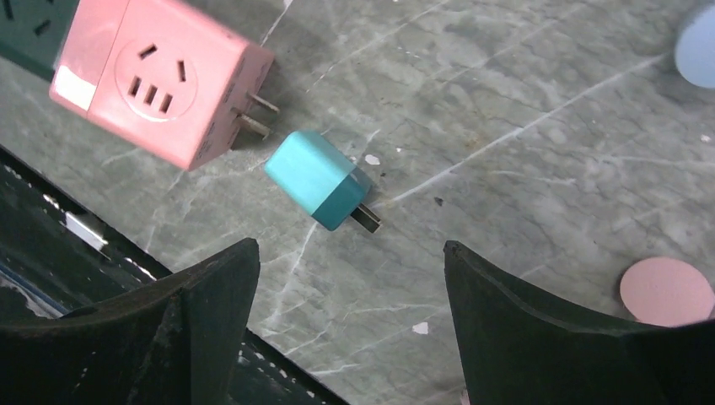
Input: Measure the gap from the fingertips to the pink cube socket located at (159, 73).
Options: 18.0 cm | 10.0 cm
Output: 10.0 cm
